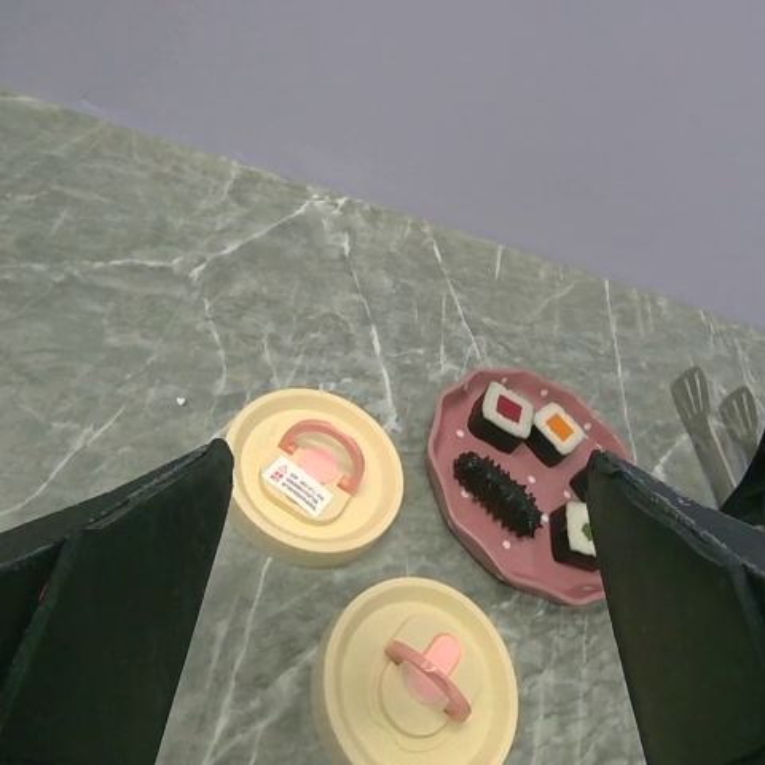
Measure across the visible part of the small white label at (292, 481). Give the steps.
Physical size: about 4.0 cm
Opposite edges: (271, 465), (325, 506)
Size in the image = sqrt((325 - 271)^2 + (506 - 465)^2) = 68 px
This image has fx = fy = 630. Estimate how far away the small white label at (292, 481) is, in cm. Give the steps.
Depth = focal length * physical size / size in the image = 630 * 4.0 / 68 = 37.1 cm
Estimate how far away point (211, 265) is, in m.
0.469
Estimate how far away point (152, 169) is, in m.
0.504
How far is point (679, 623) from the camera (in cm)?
9.4
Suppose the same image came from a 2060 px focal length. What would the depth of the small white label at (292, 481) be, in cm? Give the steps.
Depth = focal length * physical size / size in the image = 2060 * 4.0 / 68 = 121.2 cm
